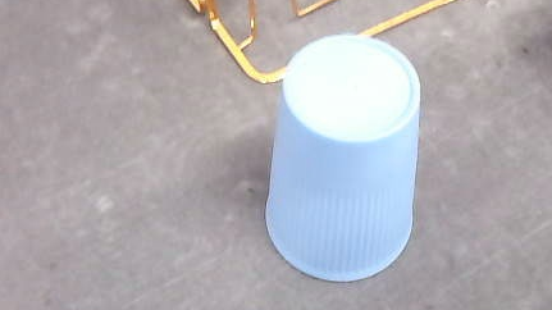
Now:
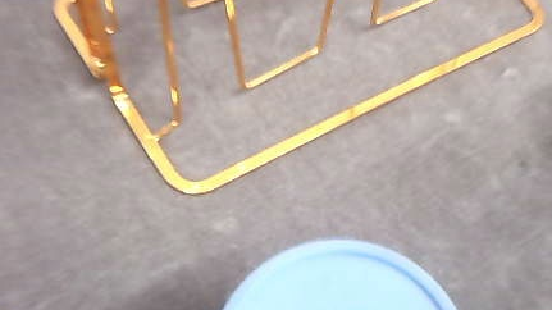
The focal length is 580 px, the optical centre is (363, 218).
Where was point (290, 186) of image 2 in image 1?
hidden
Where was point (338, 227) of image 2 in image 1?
hidden
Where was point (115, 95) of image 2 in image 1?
[213, 20]
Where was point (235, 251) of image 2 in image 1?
hidden
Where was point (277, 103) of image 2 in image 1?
[320, 25]
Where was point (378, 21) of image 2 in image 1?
out of view
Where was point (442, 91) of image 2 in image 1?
[439, 16]
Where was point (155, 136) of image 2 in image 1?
[239, 46]
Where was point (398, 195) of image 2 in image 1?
hidden
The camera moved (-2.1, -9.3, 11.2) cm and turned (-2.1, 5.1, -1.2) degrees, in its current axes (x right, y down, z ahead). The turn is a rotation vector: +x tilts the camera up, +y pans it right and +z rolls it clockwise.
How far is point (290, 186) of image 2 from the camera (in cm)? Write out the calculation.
Same point in image 1: hidden, so can't triangulate
Depth by eye ~ 26.2 cm
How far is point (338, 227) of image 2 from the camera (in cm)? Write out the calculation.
Same point in image 1: hidden, so can't triangulate
Depth by eye ~ 25.7 cm
